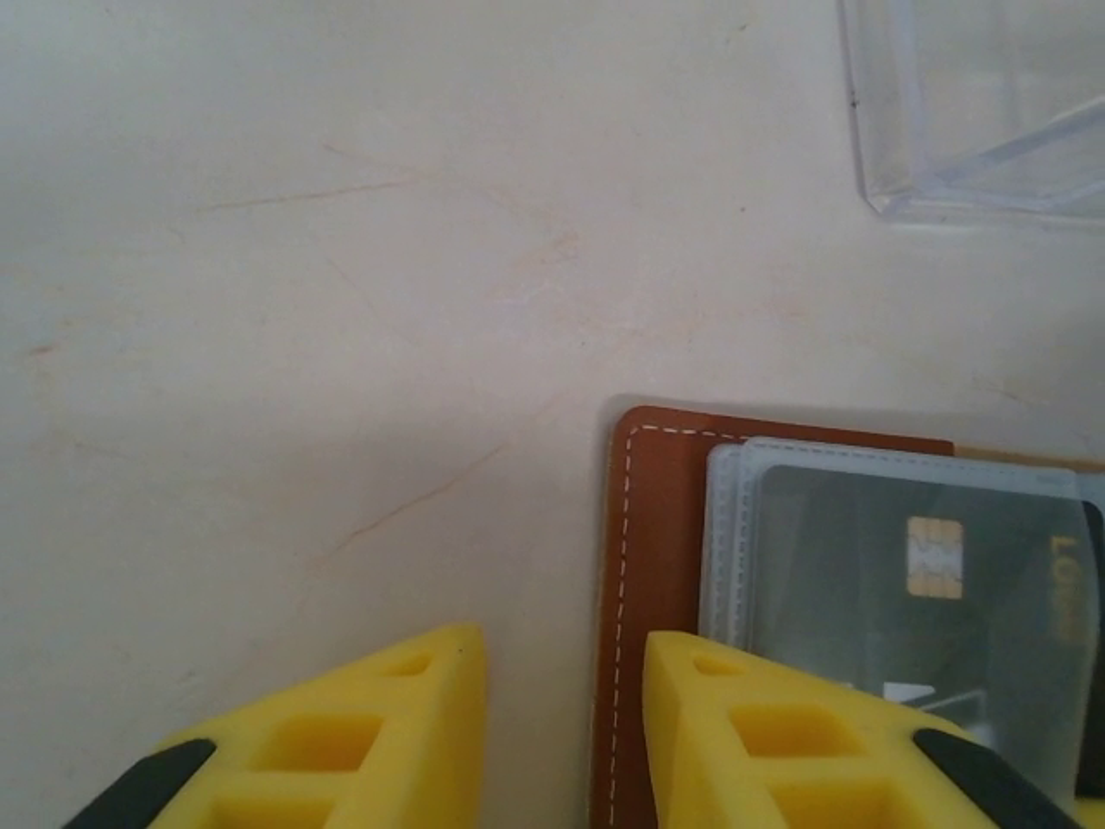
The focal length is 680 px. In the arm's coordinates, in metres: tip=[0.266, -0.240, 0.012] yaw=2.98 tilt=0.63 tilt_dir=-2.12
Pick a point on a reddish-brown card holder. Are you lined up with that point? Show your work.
Reddish-brown card holder: pixel (658, 518)
Going straight down, the gripper lands at: (561, 663)
Error right in the picture ≈ 0.013 m
Error up in the picture ≈ 0.019 m
Picture right, in the arm's axes = (cos(yaw), sin(yaw)) = (cos(2.98), sin(2.98)) = (-0.987, 0.161)
Picture up, in the arm's axes = (-sin(yaw), cos(yaw)) = (-0.161, -0.987)
Move = error right × picture right + error up × picture up = 0.013 × (-0.987, 0.161) + 0.019 × (-0.161, -0.987) = (-0.016, -0.017) m
New position = tip + move = (0.266, -0.240) + (-0.016, -0.017) = (0.250, -0.257) m
Distance to move = √((-0.016)² + (-0.017)²) = 0.023 m
Lined up (within 0.02 m)? 0.023 ≥ 0.02, so no
